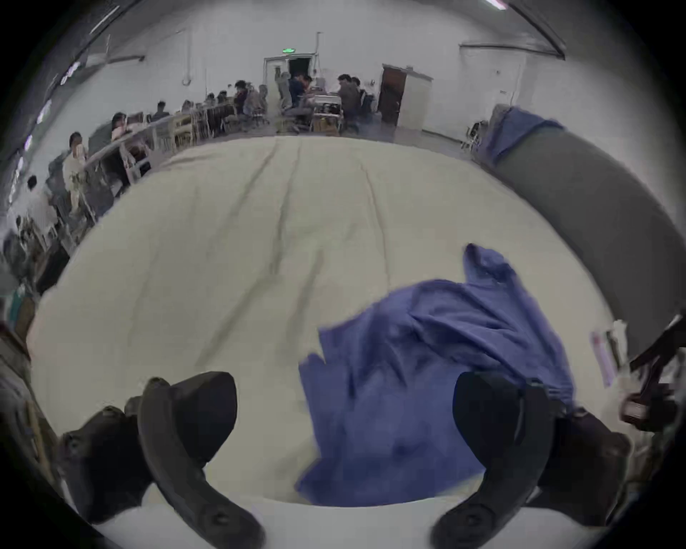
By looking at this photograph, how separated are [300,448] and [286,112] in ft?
13.736

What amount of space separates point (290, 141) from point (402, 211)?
76.7cm

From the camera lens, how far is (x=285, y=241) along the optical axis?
35.1 cm

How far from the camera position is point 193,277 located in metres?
0.281

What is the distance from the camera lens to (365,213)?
435mm

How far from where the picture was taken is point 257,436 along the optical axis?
0.521 ft

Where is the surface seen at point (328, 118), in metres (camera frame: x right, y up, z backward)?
(-0.264, 2.723, -2.865)

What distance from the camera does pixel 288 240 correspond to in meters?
0.353

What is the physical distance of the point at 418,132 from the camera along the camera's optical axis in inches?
209.75

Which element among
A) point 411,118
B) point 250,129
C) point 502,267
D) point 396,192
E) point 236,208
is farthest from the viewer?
point 411,118

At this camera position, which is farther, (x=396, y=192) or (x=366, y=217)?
(x=396, y=192)

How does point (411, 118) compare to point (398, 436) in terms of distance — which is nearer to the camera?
point (398, 436)

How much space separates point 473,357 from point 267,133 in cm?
437.6

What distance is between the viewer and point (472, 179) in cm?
79.3

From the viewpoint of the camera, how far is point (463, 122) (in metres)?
5.152

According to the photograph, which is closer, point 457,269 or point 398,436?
point 398,436

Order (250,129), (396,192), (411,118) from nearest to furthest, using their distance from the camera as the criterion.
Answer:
(396,192) → (250,129) → (411,118)

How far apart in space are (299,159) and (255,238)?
45.6 cm

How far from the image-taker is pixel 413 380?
8.12 inches

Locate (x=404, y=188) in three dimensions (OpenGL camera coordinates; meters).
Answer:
(0.184, 0.261, -0.560)

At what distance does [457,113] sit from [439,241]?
8230 mm

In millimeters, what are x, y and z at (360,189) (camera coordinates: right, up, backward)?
(46, 232, -517)

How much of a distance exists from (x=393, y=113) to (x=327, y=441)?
768.4 cm
